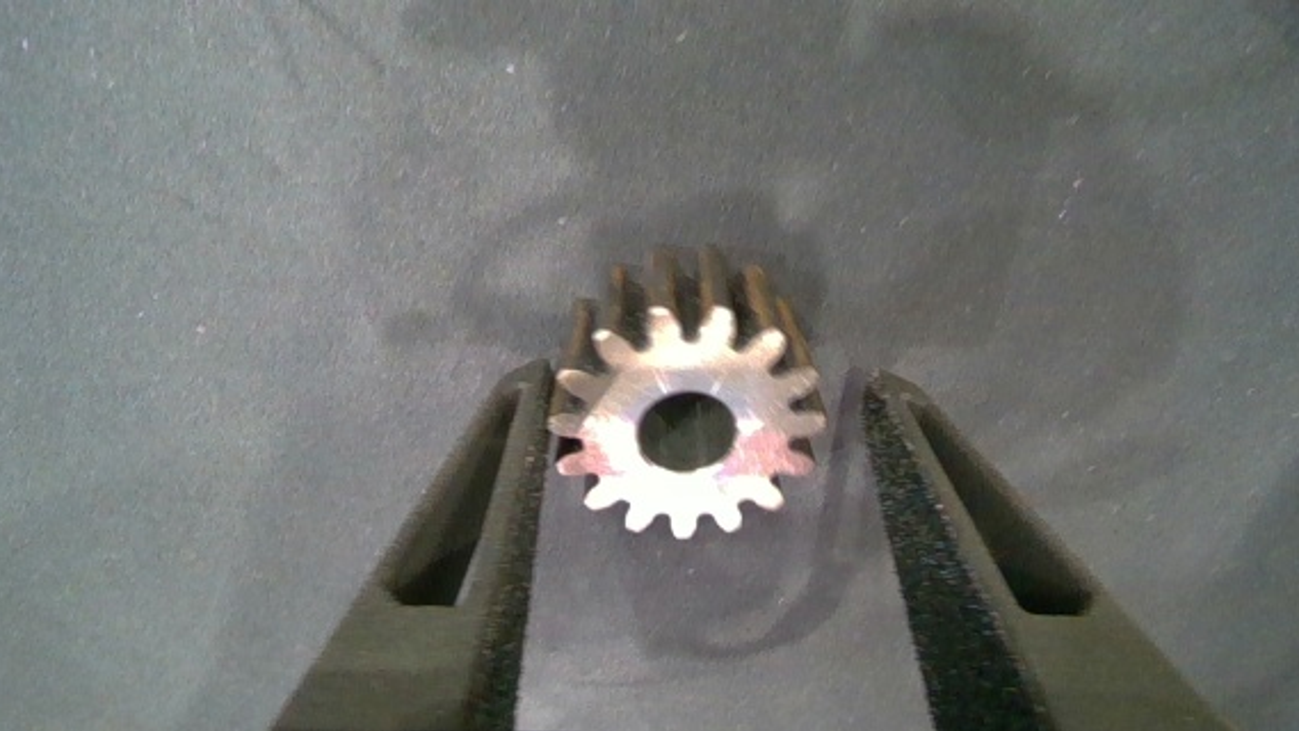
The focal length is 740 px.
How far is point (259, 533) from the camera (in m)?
0.15
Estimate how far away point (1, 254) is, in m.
0.12
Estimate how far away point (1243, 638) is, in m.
0.18
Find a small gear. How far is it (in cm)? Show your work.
Location: (688, 419)
Edge pixels: (551, 415), (815, 371)
Apparent size = √((815 - 551)² + (415 - 371)²) = 268 px
Physical size ≈ 4.0 cm
Depth = focal length × physical size / apparent size = 740 × 4.0 / 268 = 11.0 cm
